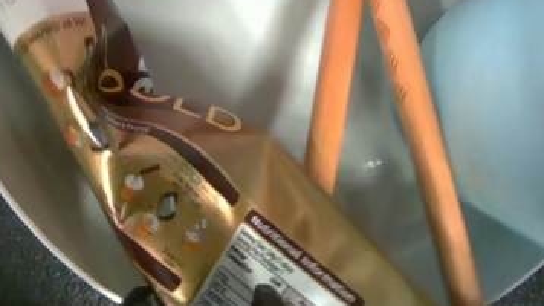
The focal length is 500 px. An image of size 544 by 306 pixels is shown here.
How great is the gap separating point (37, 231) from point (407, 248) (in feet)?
0.325

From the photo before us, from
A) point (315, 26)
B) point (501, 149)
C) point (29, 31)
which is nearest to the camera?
point (29, 31)

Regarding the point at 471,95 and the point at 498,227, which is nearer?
the point at 471,95

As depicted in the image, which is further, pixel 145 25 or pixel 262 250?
pixel 145 25

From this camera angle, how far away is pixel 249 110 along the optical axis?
128 millimetres

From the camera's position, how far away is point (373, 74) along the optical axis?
13.7 centimetres

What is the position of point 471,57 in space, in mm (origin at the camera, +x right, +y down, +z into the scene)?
(45, -22, 120)

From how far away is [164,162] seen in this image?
0.089 m

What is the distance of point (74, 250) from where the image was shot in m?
0.101

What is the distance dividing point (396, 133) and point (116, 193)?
83 mm

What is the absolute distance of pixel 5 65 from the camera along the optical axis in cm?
9.7

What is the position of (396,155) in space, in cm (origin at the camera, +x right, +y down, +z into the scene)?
(3.4, 0.1, 14.4)

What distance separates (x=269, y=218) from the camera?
9.2 cm

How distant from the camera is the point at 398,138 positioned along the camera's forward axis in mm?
143

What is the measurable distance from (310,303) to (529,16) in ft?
0.241

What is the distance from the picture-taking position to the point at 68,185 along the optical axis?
107mm

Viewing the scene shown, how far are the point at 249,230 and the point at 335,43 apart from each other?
0.046 metres

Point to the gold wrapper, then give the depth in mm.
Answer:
[174,190], 89 mm
